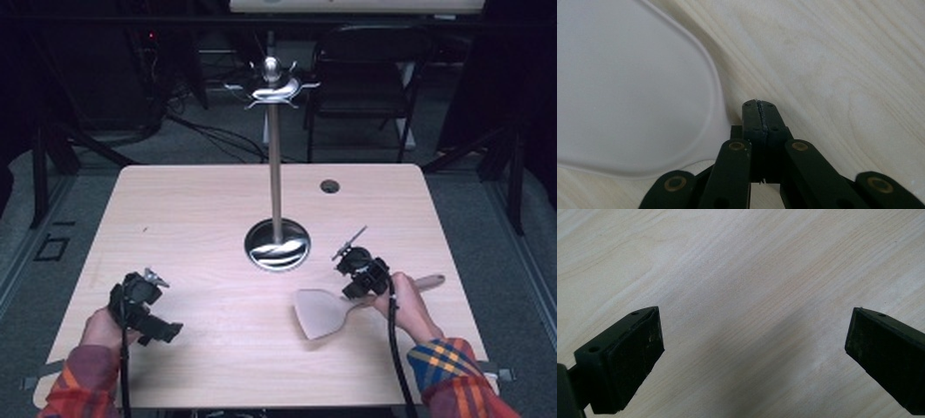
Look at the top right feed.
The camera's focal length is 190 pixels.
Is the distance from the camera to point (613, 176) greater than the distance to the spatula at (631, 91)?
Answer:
Yes.
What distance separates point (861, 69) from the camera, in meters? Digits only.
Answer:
0.121
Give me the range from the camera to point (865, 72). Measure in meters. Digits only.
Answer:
0.121
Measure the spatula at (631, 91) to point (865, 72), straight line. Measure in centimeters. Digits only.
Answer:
14.2
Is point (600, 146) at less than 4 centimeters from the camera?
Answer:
No.
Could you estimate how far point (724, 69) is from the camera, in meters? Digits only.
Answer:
0.123
